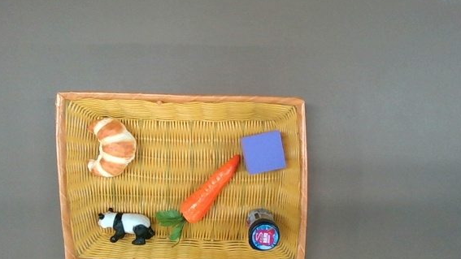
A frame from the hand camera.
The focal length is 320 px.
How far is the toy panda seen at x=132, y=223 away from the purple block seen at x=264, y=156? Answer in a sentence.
The vector from the toy panda seen at x=132, y=223 to the purple block seen at x=264, y=156 has a length of 25.1 cm.
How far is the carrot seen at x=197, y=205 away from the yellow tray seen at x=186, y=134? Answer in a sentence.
The vector from the carrot seen at x=197, y=205 to the yellow tray seen at x=186, y=134 has a length of 12.6 cm.
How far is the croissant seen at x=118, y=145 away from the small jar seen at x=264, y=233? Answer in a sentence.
The vector from the croissant seen at x=118, y=145 to the small jar seen at x=264, y=233 has a length of 27.1 cm.
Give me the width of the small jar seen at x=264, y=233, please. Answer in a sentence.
For the small jar seen at x=264, y=233, the width is 4.4 cm.
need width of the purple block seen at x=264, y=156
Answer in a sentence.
Side to side, the width of the purple block seen at x=264, y=156 is about 6.2 cm.
